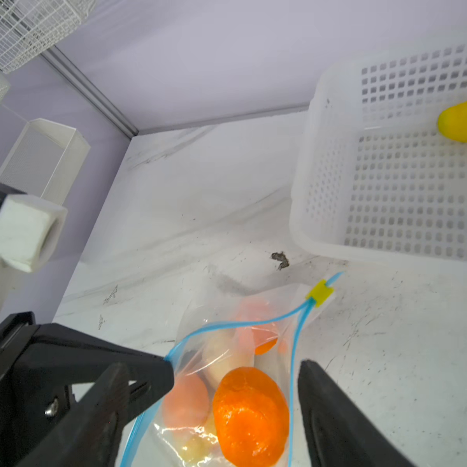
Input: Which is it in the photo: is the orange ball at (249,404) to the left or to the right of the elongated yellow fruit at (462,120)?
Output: left
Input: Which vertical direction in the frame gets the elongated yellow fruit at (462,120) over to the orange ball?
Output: down
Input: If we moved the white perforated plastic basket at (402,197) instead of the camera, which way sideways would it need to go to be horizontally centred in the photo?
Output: left
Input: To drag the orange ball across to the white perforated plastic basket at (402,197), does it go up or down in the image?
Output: up
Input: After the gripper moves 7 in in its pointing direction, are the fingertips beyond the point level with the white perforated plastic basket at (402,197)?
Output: No.
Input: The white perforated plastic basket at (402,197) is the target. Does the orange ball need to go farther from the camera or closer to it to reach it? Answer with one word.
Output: farther
